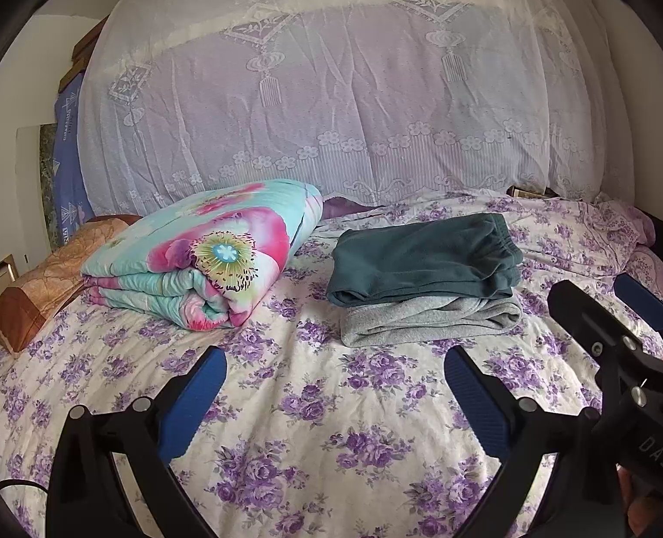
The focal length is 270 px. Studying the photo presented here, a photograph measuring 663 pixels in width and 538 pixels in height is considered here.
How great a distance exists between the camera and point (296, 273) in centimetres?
47.0

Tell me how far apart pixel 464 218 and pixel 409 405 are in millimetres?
264

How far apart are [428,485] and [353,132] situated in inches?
25.96

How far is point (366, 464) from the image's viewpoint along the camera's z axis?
17.0 cm

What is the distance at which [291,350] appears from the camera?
294 millimetres

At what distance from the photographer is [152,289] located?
0.34 metres

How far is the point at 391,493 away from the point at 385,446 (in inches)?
1.81

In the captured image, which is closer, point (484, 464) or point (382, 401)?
point (484, 464)

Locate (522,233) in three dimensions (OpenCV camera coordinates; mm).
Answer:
(401, -78, 451)

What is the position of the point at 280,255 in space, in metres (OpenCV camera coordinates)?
(-0.080, -0.021, 0.415)

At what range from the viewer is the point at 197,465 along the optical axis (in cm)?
15.3

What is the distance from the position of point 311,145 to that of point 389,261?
0.41m

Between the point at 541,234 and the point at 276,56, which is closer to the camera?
the point at 541,234

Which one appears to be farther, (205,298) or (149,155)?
(149,155)

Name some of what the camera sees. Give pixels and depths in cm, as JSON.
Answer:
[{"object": "folded grey fleece pants", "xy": [428, 322], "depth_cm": 30.4}, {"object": "purple-flowered white bed sheet", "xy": [320, 459], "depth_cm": 17.7}, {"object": "folded dark green fleece pants", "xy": [419, 257], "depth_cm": 34.3}]

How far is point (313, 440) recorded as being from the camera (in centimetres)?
19.4

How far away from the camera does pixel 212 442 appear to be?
177mm

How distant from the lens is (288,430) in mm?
202
